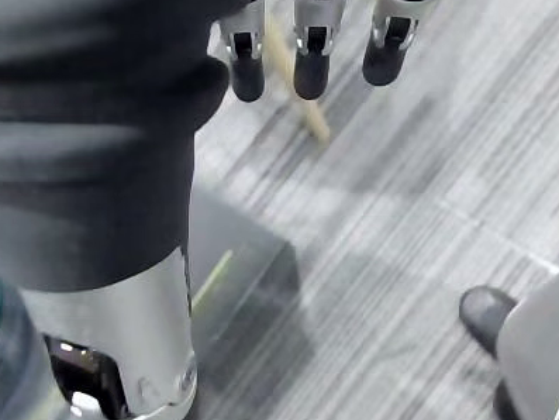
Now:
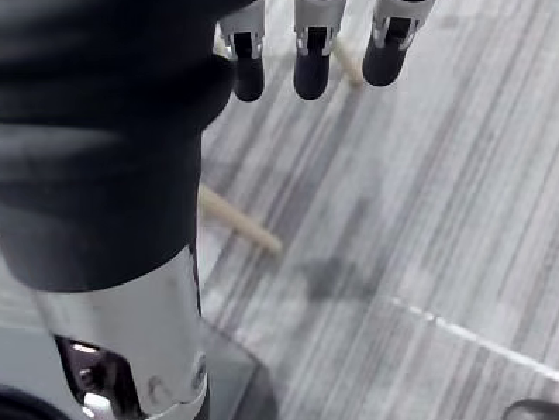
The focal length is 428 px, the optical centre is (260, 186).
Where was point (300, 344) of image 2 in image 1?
[333, 229]
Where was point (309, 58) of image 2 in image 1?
on the gripper
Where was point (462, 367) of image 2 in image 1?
[499, 271]
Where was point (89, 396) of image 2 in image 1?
on the gripper
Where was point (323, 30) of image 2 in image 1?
on the gripper
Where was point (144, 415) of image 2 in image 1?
on the gripper
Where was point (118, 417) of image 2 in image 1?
on the gripper
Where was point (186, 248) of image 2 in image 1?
on the gripper
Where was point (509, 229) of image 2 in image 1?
out of view
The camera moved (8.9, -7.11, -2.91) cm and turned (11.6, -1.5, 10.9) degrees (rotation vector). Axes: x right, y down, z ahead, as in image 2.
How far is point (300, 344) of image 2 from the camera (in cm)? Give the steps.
Match in image 1: (333, 229)
Lens distortion: small
Without the rotation = (333, 229) rotated by (-11.6, 1.5, -10.9) degrees = (363, 303)
Disparity in x = 363 - 300 = 63 px
Pixels from centre = 363 - 260 = 103 px
Depth = (focal length * move right - pixels from centre * move ahead) / disparity = (428 * 8.9 - 103 * (-2.91)) / 63 = (3809.2 - (-299.73)) / 63 = 4108.93 / 63 = 65.2 cm
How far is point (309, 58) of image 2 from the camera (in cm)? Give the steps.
Match in image 1: it moves with the camera, so can't triangulate
Depth by eye ~ 16.4 cm
